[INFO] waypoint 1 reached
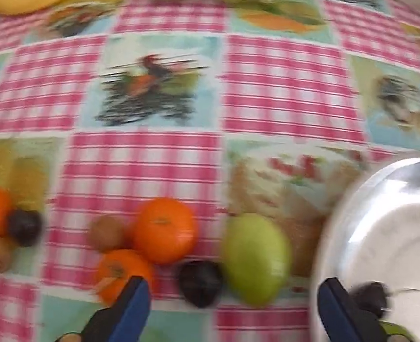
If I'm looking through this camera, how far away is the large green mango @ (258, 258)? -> Approximately 15.5 cm.
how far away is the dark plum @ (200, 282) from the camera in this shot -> Looks like 15.9 cm.
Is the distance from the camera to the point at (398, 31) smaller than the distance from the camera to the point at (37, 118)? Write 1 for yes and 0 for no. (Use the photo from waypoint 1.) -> 0
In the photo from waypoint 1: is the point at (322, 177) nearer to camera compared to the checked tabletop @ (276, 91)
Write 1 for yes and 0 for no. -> 1
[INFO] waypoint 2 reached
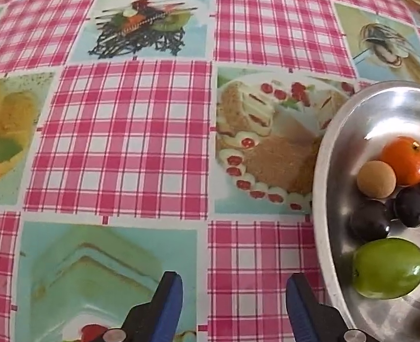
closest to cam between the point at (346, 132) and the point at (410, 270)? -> That would be the point at (410, 270).
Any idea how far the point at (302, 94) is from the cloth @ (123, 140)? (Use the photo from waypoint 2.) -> Looks like 13.4 cm.
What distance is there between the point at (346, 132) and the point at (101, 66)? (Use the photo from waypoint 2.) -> Just about 18.6 cm.
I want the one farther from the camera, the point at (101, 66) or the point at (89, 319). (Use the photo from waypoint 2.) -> The point at (101, 66) is further.
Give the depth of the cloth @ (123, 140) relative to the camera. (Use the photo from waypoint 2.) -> Roughly 19.3 cm from the viewpoint.
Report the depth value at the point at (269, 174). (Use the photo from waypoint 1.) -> Roughly 21.4 cm from the viewpoint.
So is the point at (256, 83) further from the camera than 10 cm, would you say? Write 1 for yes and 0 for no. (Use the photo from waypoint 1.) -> 1
